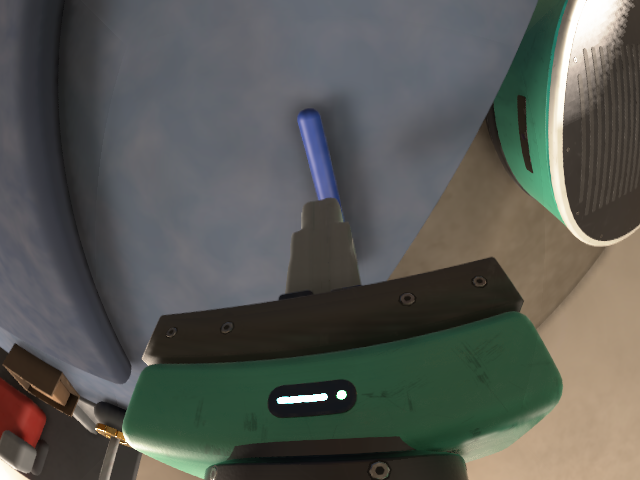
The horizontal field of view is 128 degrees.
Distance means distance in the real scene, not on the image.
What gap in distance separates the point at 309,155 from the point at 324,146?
0.011m

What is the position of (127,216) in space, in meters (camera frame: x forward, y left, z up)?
(0.201, 0.161, 0.020)

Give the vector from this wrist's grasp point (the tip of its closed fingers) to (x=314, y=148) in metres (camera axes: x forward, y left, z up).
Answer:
(0.000, 0.005, 0.040)

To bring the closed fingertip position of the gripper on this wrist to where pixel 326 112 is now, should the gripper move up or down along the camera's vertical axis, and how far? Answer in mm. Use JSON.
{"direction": "up", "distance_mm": 64}

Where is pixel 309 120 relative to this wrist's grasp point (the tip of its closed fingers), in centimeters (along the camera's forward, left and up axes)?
(-1.0, 0.8, 5.4)

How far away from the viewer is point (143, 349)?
1.028ft

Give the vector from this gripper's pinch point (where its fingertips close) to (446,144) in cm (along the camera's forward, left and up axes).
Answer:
(1.1, -8.4, 5.1)

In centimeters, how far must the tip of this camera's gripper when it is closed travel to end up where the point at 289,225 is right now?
5.2

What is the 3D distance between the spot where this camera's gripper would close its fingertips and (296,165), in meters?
0.043

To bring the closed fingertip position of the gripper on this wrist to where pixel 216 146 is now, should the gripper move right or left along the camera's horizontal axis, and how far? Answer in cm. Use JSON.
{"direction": "left", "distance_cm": 7.0}

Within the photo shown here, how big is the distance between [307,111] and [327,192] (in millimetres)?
53

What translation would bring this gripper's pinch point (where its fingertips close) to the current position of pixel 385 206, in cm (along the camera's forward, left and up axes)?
(3.8, -4.5, 1.0)

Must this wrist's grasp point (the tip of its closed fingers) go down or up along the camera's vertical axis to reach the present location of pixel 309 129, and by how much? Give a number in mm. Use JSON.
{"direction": "up", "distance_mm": 49}

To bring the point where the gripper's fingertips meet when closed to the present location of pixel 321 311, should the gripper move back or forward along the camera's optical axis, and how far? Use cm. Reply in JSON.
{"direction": "back", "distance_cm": 9.0}

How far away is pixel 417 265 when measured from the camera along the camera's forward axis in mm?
756

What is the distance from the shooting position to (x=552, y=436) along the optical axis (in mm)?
681

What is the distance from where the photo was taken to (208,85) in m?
0.151

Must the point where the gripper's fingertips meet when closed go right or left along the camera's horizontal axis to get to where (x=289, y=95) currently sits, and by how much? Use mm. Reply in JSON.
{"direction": "left", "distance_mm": 20}

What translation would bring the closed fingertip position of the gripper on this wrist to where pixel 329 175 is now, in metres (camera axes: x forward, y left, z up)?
(0.010, -0.004, 0.025)
